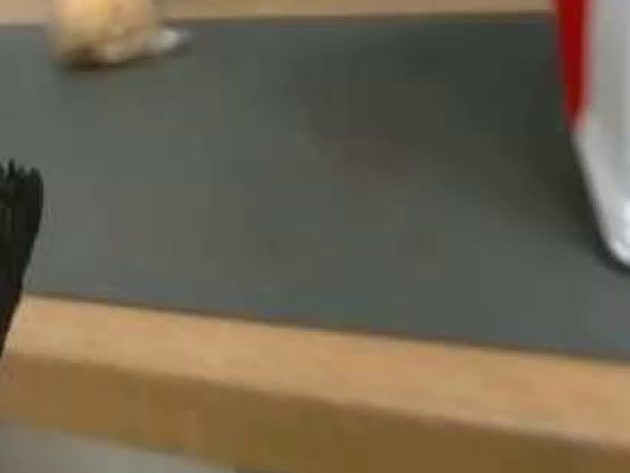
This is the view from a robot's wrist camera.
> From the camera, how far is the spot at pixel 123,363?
Close to 22.0 cm.
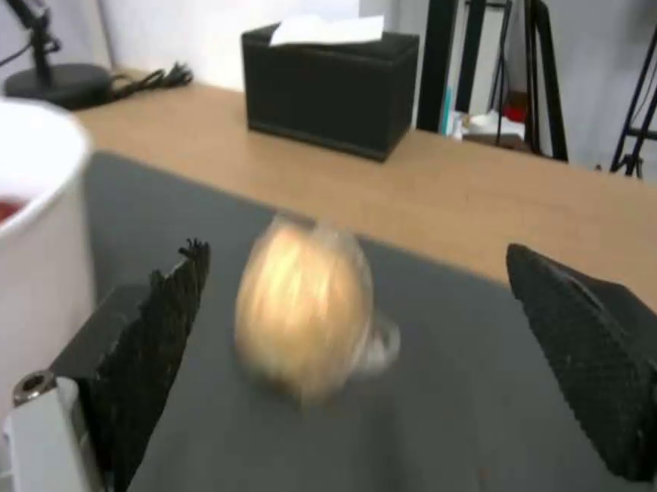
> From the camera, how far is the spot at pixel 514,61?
Close to 225.0 cm.
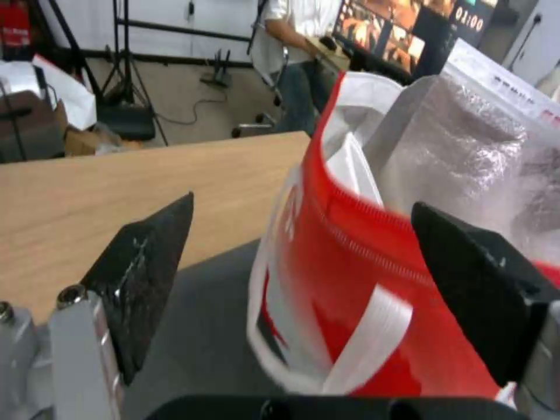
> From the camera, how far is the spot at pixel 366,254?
Close to 16.7 cm.
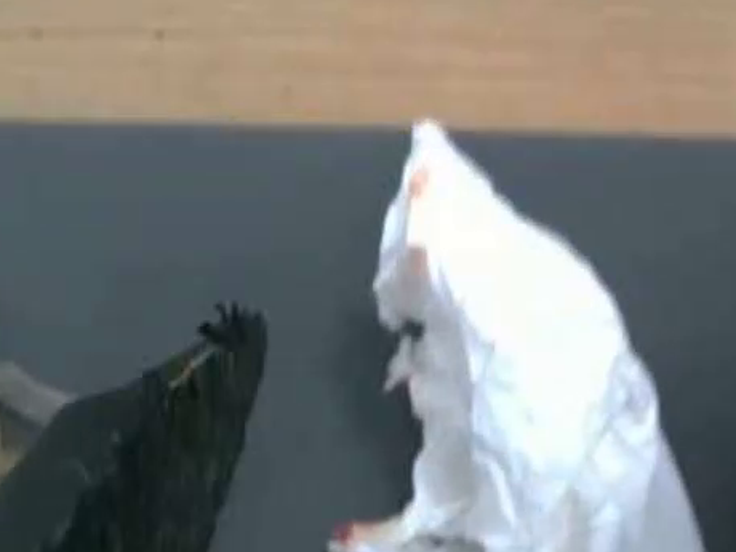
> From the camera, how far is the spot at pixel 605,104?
Close to 21.8 cm.
